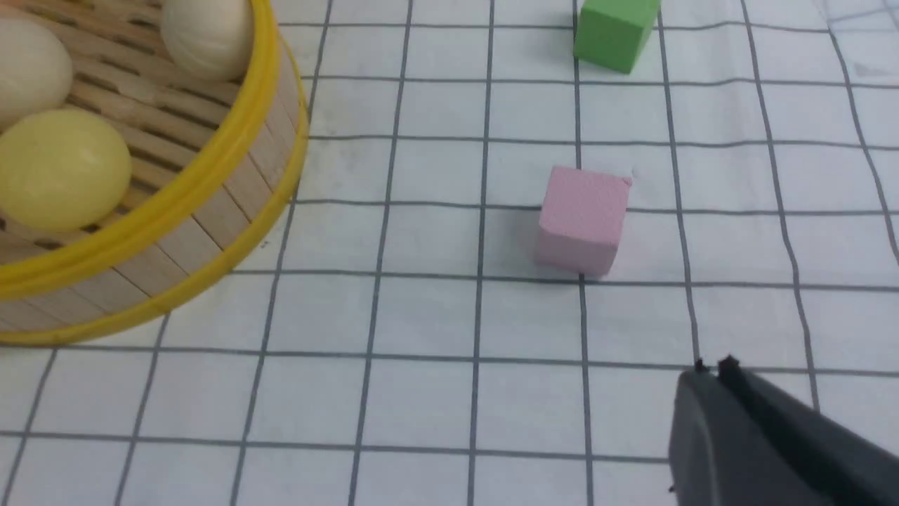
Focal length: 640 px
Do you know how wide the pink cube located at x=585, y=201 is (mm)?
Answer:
Something like 35 mm.
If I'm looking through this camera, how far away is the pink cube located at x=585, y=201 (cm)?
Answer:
The depth is 27.8 cm.
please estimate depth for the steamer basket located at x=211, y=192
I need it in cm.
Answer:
The camera is 26.6 cm from the steamer basket located at x=211, y=192.
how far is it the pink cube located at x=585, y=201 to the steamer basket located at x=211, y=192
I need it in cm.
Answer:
The distance is about 15.9 cm.
